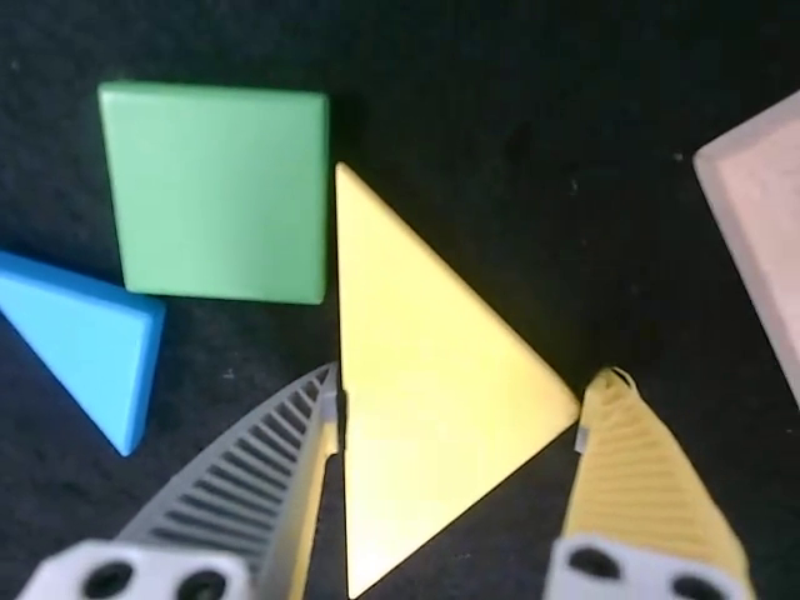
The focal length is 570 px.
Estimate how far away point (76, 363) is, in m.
0.11
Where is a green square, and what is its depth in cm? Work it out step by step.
Location: (218, 169)
Endpoints: (113, 190), (326, 195)
Size in the image = sqrt((326 - 113)^2 + (195 - 190)^2) = 213 px
Actual size: about 3.4 cm
Distance = focal length * actual size / size in the image = 570 * 3.4 / 213 = 9.1 cm
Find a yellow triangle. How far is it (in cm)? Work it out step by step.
Location: (426, 388)
Endpoints: (343, 381), (555, 375)
Size in the image = sqrt((555 - 343)^2 + (381 - 375)^2) = 212 px
Actual size: about 4.0 cm
Distance = focal length * actual size / size in the image = 570 * 4.0 / 212 = 10.8 cm
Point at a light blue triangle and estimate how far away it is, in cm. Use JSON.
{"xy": [95, 331], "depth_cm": 10.4}
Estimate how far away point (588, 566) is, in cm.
7.3
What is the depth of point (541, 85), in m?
0.09
